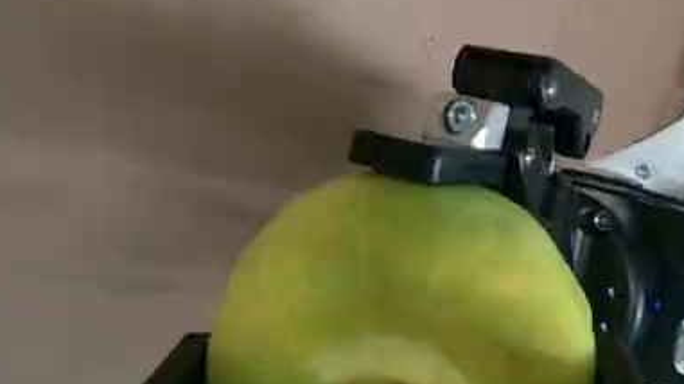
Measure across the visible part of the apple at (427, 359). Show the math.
Real size ≈ 7.3 cm
Endpoints: (209, 359), (595, 359)
Apparent size = 595 - 209 = 386 px
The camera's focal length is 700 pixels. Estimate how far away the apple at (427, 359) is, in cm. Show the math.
Depth = focal length · real size / apparent size = 700 · 7.3 / 386 = 13.2 cm
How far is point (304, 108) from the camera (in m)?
0.480
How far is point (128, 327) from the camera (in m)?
0.462
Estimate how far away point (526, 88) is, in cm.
18.2
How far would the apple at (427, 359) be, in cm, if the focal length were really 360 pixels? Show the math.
Depth = focal length · real size / apparent size = 360 · 7.3 / 386 = 6.8 cm
